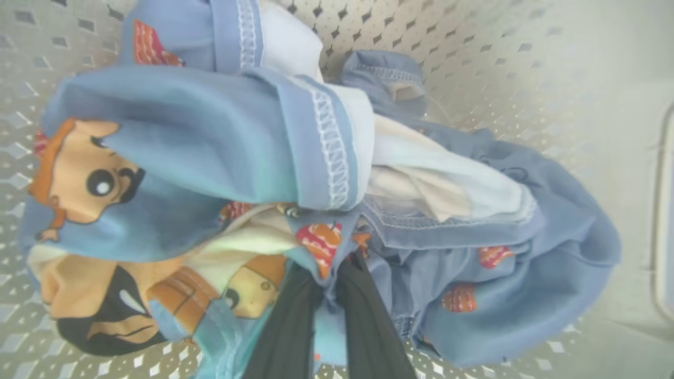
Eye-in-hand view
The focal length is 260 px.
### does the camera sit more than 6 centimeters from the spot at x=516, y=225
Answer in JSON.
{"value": true}

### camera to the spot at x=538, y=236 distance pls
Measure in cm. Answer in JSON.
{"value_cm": 10.9}

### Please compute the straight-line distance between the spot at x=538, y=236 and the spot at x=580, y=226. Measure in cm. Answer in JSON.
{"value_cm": 2.0}

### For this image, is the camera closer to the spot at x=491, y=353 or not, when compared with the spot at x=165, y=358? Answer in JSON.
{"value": true}

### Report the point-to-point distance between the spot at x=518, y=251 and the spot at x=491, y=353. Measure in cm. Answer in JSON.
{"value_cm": 5.9}

